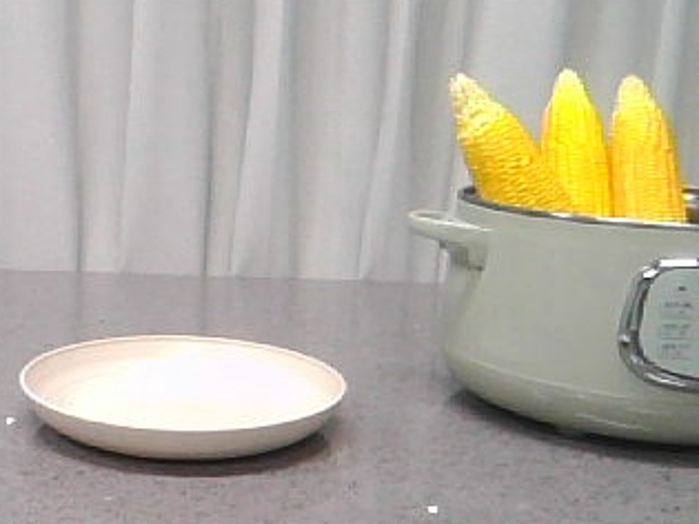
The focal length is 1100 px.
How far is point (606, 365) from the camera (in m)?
0.615
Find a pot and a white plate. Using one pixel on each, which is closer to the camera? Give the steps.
Pot: pixel (695, 331), depth ≈ 59.5 cm
White plate: pixel (154, 398), depth ≈ 68.2 cm
Depths: 59.5 < 68.2
Answer: pot
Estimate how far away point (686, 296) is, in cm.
59.4
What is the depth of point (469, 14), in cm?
108.3
